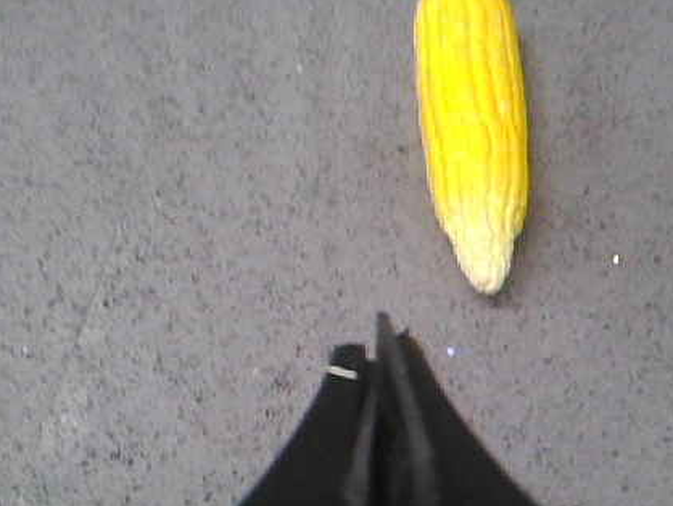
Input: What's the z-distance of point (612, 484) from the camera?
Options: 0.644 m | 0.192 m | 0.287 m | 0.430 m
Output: 0.287 m
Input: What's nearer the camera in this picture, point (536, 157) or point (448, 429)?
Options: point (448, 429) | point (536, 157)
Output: point (448, 429)
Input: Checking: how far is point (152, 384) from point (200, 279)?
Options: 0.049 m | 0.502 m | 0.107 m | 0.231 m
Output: 0.049 m
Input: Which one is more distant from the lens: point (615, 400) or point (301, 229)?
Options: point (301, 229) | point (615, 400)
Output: point (301, 229)
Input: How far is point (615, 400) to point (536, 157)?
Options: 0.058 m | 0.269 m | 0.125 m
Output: 0.125 m
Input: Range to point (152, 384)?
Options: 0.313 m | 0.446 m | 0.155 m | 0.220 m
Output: 0.313 m
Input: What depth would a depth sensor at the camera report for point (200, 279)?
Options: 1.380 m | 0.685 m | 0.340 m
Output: 0.340 m
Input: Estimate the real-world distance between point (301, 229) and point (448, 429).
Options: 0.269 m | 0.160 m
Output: 0.269 m
